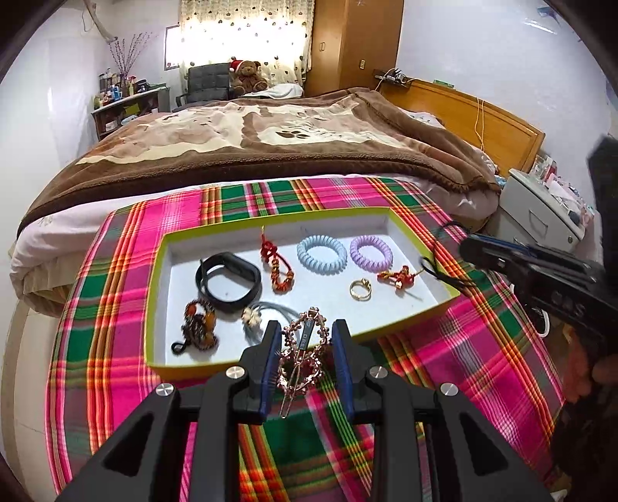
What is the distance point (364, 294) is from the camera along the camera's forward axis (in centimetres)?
22.6

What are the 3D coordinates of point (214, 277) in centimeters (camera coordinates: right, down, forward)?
(-9.1, 1.2, 22.5)

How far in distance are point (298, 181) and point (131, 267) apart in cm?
28.3

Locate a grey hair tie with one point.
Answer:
(267, 313)

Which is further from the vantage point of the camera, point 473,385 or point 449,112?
point 449,112

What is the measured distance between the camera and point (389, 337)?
19.6 centimetres

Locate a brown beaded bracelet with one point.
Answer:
(199, 328)

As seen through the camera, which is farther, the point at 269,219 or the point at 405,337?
the point at 269,219

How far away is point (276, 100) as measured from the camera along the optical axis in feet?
4.733

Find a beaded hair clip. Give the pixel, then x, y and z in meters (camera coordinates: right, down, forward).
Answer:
(303,351), at (-0.001, 0.046, 0.123)

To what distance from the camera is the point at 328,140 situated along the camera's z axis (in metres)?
0.765

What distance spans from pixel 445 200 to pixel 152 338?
76.4 cm

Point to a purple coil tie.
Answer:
[371,253]

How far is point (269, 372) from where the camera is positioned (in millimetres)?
83

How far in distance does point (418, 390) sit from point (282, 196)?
0.316 metres

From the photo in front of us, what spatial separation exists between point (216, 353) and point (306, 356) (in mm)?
89

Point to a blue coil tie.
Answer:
(321, 254)

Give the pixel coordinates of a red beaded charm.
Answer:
[276, 267]

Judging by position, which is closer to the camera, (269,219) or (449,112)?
(269,219)

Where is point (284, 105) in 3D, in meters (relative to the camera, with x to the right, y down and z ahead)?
(-0.140, -1.066, 1.312)

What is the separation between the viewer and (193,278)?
0.223 meters

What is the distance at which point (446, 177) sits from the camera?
0.598 m

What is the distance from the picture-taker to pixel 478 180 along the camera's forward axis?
0.603 meters
